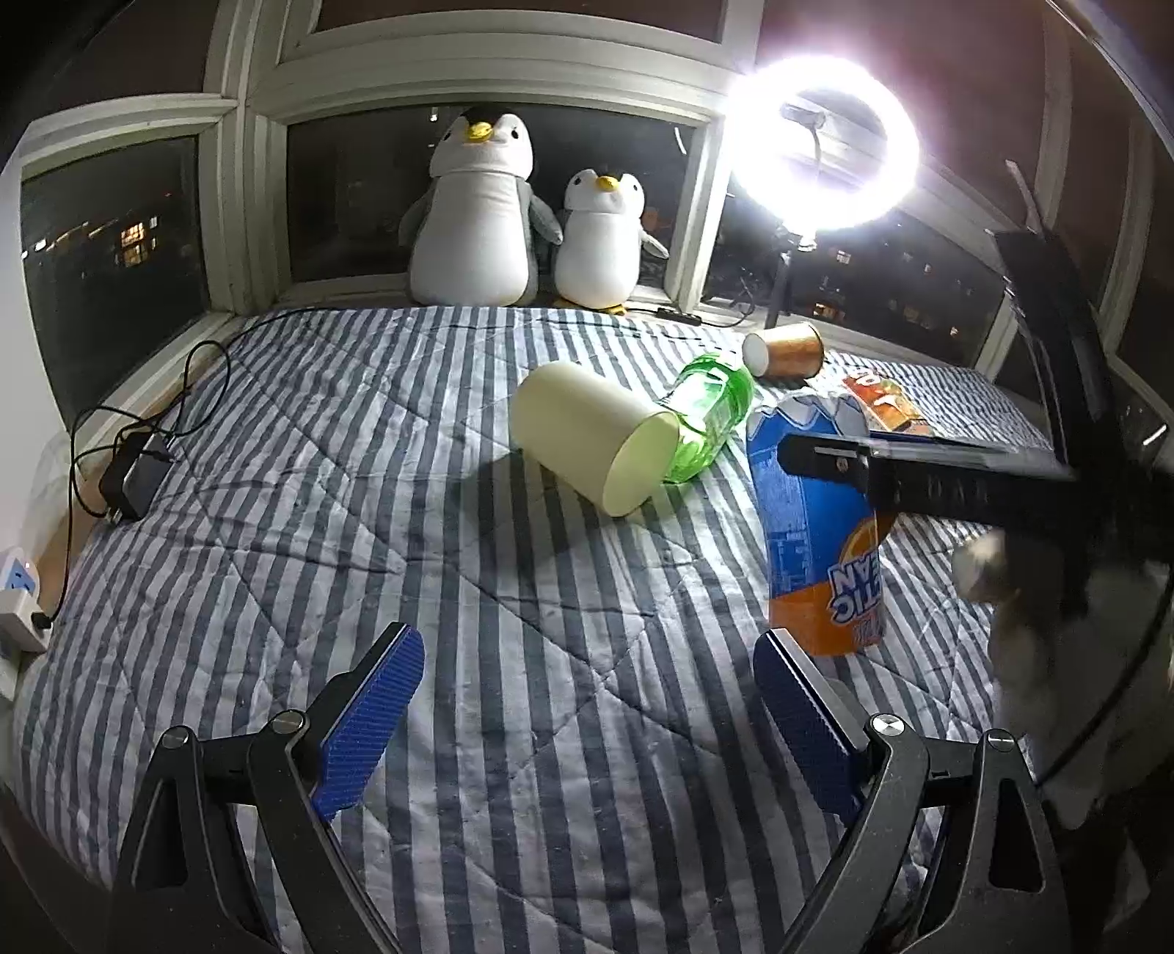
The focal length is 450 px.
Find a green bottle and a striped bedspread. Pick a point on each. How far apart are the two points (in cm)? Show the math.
Green bottle: pixel (711, 392), depth ≈ 32.8 cm
Striped bedspread: pixel (585, 780), depth ≈ 17.1 cm
Gap across the image ≈ 22.6 cm
Depth gap = 32.8 - 17.1 = 15.7 cm
Distance = √(gap across the image² + depth gap²) = √(22.6² + 15.7²) = 27.5 cm
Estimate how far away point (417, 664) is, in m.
0.110
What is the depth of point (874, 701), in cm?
20.7
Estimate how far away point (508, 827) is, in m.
0.150
